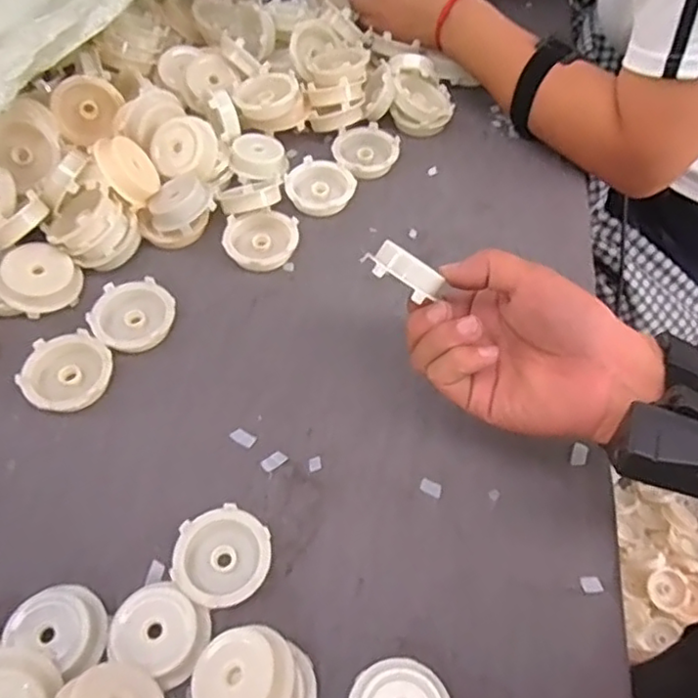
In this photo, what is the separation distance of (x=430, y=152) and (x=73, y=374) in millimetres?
360

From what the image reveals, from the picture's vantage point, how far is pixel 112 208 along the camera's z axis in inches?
18.61

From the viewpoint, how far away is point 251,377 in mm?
441

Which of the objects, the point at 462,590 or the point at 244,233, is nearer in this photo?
the point at 462,590

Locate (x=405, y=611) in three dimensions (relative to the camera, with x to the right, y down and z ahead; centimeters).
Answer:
(3.2, 15.0, 35.9)

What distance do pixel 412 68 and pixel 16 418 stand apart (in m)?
0.45

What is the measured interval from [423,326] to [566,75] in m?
0.30

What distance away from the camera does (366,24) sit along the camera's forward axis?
2.088 feet

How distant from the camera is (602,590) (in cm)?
36.3

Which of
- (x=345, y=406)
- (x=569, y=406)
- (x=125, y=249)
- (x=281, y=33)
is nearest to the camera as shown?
(x=569, y=406)

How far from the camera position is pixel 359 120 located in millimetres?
571

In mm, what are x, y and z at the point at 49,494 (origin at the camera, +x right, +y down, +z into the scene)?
(-189, 92, 396)

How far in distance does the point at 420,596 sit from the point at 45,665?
0.661ft

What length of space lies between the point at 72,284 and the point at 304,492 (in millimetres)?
237

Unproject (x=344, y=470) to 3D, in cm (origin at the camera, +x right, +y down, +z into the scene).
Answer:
(-0.3, 7.8, 40.2)

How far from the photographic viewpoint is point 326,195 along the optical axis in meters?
0.54

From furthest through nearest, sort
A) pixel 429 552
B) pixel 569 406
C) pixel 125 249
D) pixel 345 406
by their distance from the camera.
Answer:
pixel 125 249 > pixel 345 406 > pixel 429 552 > pixel 569 406

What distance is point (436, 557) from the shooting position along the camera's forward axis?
0.38 metres

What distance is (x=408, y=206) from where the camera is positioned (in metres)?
0.54

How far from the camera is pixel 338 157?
21.43 inches

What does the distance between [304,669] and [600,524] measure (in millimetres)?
196

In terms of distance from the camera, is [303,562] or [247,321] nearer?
[303,562]
